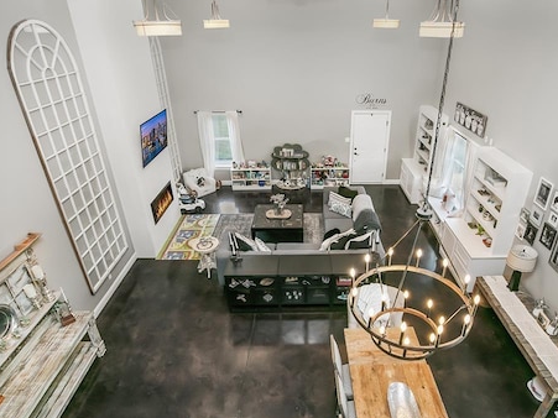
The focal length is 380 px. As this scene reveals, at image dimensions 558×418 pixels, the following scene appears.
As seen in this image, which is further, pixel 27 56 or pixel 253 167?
pixel 253 167

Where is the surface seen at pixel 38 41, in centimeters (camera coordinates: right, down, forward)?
(-284, -199, 481)

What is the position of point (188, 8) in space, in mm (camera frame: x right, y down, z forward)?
(-1954, -4405, 8670)

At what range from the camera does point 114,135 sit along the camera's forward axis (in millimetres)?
6306

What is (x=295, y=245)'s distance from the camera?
6829 millimetres

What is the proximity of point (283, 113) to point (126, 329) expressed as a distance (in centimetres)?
617

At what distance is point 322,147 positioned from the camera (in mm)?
9933

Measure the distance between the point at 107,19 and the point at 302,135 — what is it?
511 cm

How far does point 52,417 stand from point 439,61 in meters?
9.53

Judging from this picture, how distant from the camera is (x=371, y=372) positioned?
12.4 feet

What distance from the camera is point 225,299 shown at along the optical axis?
6.26 m

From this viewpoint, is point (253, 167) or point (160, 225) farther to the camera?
point (253, 167)

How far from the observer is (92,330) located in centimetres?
512

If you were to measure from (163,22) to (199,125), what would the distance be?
4892mm

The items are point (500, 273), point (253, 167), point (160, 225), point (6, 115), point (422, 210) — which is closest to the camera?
point (422, 210)

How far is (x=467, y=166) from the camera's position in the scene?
6.91 m

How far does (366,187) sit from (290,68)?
141 inches

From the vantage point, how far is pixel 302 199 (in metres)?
9.69

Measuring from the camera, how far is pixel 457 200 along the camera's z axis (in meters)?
7.53

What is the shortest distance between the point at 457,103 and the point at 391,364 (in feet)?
19.1

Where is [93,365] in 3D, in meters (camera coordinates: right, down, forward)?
(-2.48, 2.11, 5.19)

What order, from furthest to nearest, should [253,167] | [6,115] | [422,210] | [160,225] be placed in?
[253,167] > [160,225] > [6,115] > [422,210]

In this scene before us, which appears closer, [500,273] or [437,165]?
[500,273]
